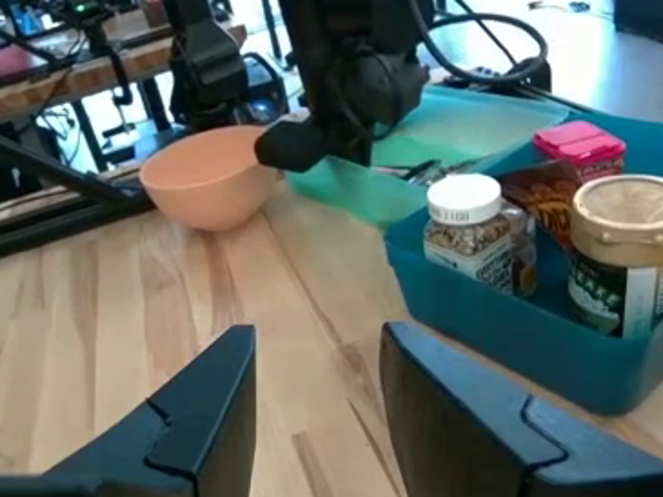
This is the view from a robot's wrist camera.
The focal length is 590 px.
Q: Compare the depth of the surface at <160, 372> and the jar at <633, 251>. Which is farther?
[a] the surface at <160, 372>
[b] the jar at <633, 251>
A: [a]
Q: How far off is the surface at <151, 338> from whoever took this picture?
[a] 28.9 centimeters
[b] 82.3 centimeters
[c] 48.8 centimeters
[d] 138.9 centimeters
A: [c]
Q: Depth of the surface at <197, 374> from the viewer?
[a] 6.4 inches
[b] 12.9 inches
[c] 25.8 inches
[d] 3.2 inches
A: [d]
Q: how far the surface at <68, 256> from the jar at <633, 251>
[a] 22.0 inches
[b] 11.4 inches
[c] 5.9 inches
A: [a]
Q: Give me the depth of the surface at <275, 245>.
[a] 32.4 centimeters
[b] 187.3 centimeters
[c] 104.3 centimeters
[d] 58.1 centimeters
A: [d]
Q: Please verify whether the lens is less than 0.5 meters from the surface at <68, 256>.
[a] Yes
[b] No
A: [b]
